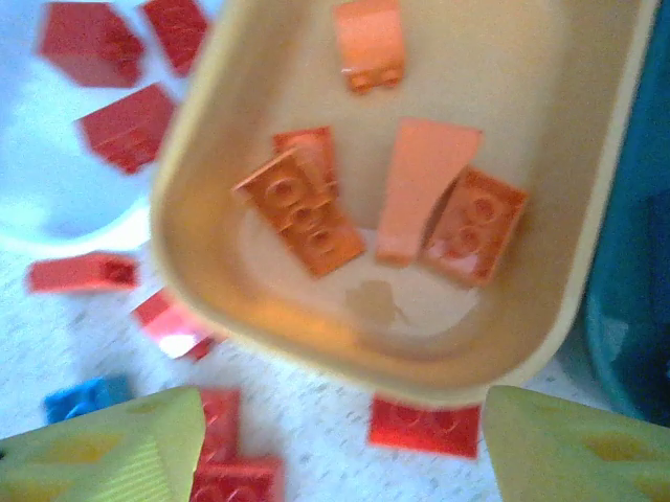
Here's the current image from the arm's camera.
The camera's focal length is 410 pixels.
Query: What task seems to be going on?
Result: Sorting toy bricks by colour
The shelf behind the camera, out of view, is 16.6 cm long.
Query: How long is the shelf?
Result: 16.6 cm
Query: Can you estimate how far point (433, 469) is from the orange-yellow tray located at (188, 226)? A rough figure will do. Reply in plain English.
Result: A straight line from the orange-yellow tray located at (188, 226) to point (433, 469) would be 6 in long.
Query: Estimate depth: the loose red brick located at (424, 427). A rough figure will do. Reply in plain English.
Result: The camera is separated from the loose red brick located at (424, 427) by 7 in.
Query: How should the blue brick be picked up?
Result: Grip it gently by opposite sides
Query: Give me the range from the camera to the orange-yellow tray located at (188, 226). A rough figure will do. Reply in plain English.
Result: The orange-yellow tray located at (188, 226) appears at a camera distance of 7 in.
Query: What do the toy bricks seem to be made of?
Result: They seem to be made of hard plastic.
